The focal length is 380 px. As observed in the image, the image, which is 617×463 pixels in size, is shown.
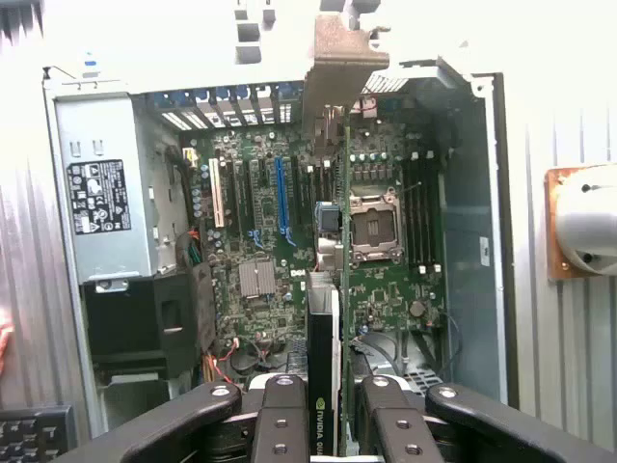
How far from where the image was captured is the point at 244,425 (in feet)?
0.309

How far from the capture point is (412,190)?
12.19 inches

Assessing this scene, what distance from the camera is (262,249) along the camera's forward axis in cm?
30.6

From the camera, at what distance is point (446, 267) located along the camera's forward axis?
0.319 m

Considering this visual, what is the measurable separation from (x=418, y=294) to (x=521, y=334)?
8.8 cm

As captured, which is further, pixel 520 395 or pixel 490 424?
pixel 520 395

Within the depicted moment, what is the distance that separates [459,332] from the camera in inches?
12.53

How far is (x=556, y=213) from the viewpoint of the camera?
0.998 ft

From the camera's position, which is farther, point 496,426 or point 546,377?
point 546,377

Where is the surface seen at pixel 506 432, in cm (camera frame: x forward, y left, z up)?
(8.3, -4.4, -4.4)

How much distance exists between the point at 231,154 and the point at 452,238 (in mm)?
192

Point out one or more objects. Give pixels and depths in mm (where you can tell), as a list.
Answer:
- motherboard (260,231): 305 mm
- gpu (325,339)

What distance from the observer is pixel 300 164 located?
304mm

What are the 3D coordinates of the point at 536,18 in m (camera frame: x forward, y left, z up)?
(0.313, -0.191, 0.181)

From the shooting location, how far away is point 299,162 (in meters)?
0.304

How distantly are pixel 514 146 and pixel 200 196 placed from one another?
25.7 cm

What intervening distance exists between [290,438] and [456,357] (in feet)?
0.926
